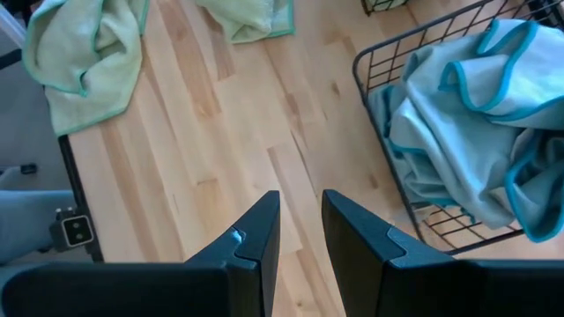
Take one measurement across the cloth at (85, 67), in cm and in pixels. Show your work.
Real size ≈ 19.3 cm
Opposite edges: (25, 67), (139, 67)
Apparent size = 139 - 25 = 114 px
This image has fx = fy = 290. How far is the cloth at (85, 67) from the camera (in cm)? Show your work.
Depth = focal length · real size / apparent size = 290 · 19.3 / 114 = 49.1 cm
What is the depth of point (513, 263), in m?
0.037
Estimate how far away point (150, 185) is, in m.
0.464
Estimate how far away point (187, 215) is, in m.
0.450
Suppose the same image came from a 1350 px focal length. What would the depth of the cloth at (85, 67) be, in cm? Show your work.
Depth = focal length · real size / apparent size = 1350 · 19.3 / 114 = 228.6 cm
